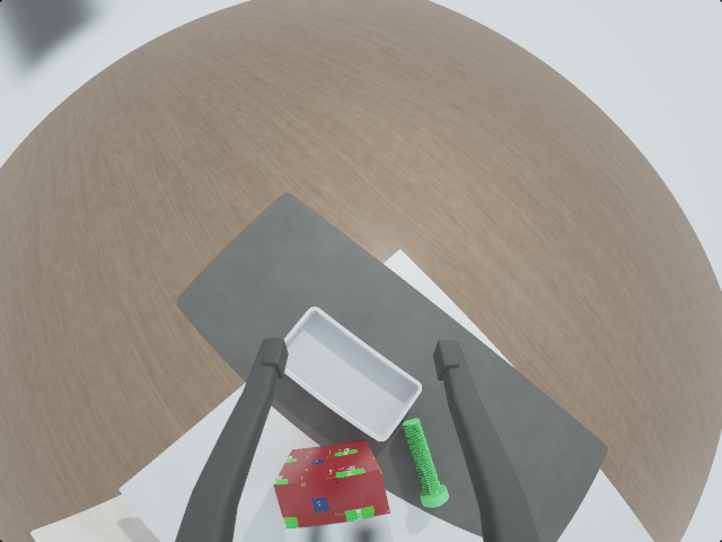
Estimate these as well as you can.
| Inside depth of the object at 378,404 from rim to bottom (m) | 0.015m |
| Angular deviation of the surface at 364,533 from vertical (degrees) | 58° |
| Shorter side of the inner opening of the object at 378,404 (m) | 0.070m |
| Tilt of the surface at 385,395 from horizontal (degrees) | 0° |
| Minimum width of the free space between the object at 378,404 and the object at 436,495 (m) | 0.005m |
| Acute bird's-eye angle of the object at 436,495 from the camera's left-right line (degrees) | 73° |
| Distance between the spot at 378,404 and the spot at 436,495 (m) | 0.127m |
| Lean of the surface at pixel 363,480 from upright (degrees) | 89° |
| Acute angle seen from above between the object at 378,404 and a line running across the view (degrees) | 36° |
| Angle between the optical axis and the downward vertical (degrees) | 22° |
